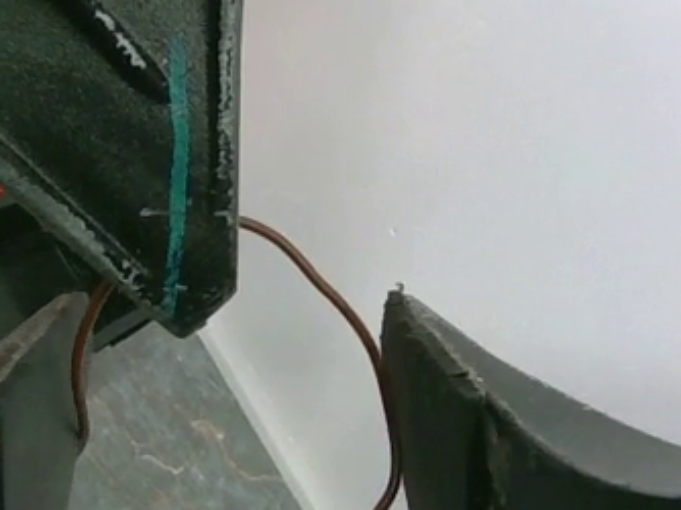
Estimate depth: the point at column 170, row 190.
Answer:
The camera is 4.2 inches from the point at column 170, row 190.
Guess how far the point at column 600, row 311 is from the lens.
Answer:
It's about 24.1 inches away.
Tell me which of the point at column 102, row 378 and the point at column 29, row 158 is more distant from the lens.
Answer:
The point at column 102, row 378 is farther.
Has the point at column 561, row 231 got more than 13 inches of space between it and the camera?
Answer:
yes
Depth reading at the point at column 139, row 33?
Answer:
About 3.8 inches from the camera.
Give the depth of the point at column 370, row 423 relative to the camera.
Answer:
27.8 inches, roughly.
